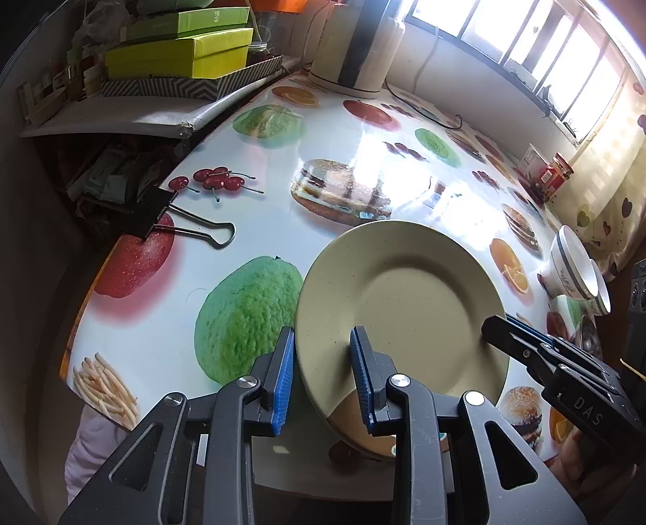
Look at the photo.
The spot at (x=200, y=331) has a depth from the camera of 13.3 centimetres.
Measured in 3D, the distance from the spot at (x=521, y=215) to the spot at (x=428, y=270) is 33.6 centimetres.
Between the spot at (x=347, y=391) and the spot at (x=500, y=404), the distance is 15.8 centimetres.
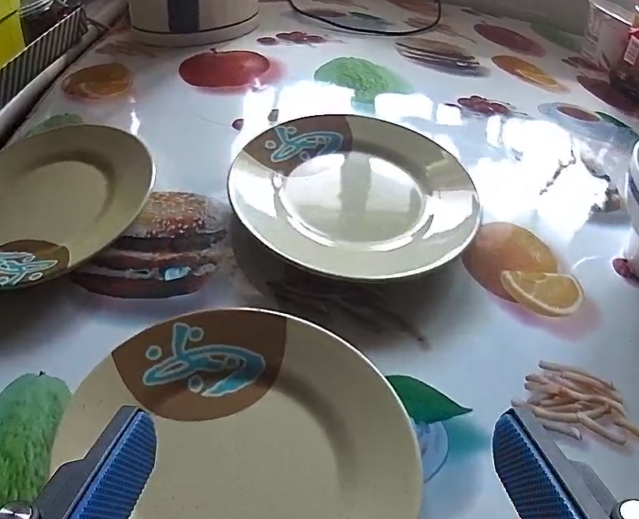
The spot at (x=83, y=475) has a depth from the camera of 7.9 centimetres.
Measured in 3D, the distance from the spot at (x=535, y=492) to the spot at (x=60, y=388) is 20.1 centimetres.
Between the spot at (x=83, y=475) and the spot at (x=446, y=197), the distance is 25.3 centimetres.
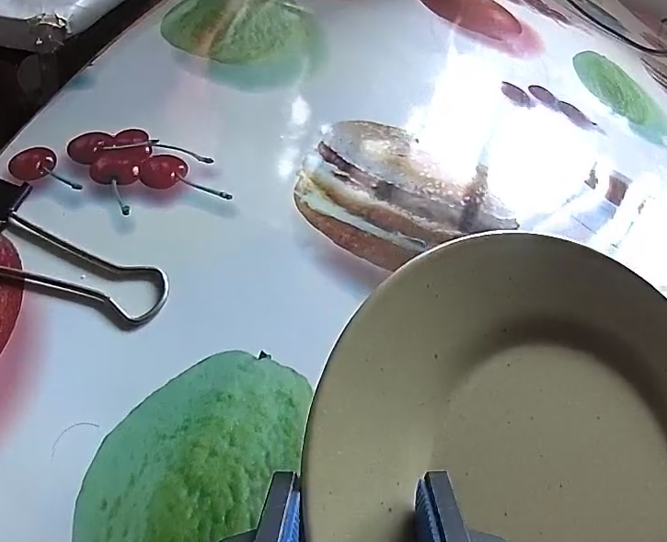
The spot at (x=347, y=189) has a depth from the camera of 21.9 centimetres.
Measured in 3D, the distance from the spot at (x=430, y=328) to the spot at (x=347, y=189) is 9.6 centimetres.
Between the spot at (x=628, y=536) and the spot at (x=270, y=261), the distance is 14.0 centimetres.
